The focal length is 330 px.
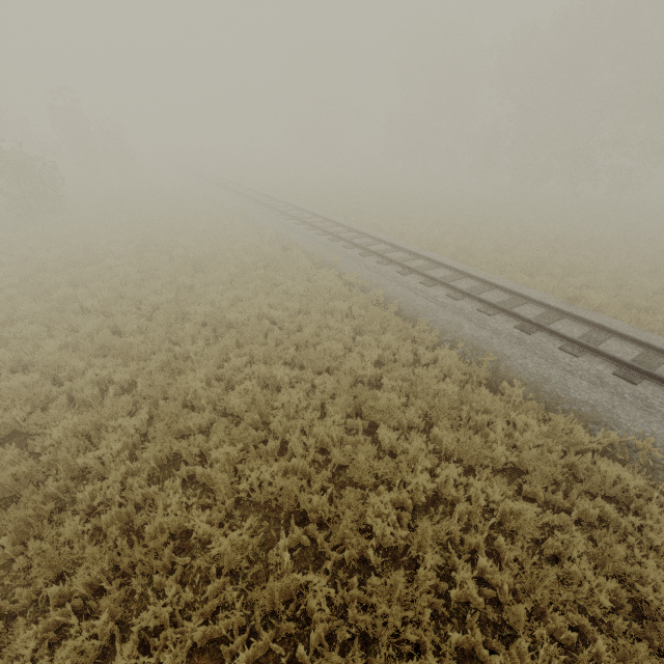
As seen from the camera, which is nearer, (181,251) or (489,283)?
(489,283)

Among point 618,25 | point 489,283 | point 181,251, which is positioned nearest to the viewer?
point 489,283

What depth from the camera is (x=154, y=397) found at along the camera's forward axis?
22.8 ft

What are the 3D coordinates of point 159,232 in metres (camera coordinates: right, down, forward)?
(-9.11, -5.22, 17.50)

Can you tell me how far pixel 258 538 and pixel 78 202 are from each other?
25703mm

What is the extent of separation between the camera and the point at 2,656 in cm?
363

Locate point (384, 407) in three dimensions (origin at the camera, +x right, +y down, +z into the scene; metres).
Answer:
(1.05, 1.51, 6.66)

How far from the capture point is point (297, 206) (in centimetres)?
2205

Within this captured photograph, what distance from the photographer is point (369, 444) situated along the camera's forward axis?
594cm

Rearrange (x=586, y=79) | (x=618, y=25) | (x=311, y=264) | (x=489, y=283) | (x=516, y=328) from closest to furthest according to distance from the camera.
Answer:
1. (x=516, y=328)
2. (x=489, y=283)
3. (x=311, y=264)
4. (x=618, y=25)
5. (x=586, y=79)

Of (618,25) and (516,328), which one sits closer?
(516,328)

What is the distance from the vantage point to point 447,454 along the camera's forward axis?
629cm

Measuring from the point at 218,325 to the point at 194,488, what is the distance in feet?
16.5

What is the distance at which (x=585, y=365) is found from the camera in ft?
26.1

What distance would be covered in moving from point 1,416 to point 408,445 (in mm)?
7453

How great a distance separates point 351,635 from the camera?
3.98 meters

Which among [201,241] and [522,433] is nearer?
[522,433]

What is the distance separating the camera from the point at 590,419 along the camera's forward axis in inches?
267

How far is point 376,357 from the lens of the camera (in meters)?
8.30

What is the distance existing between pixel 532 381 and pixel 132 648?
833 centimetres
